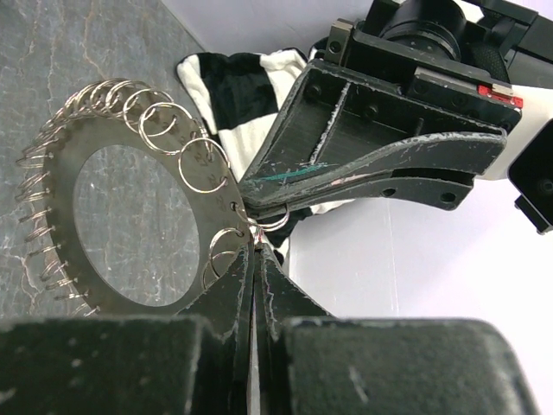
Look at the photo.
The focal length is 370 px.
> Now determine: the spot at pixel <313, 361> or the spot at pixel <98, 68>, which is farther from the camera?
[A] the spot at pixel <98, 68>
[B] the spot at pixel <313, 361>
A
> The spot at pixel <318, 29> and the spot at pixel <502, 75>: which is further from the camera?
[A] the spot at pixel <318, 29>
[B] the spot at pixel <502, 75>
A
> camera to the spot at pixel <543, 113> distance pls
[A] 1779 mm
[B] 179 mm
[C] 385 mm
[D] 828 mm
B
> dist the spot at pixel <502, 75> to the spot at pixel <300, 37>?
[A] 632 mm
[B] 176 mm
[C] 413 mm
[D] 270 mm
A
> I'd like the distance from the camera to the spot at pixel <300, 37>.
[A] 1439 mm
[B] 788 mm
B
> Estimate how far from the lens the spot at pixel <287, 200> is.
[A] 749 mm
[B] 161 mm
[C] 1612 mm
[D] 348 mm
B
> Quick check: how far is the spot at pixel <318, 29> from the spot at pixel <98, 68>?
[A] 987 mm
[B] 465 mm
B
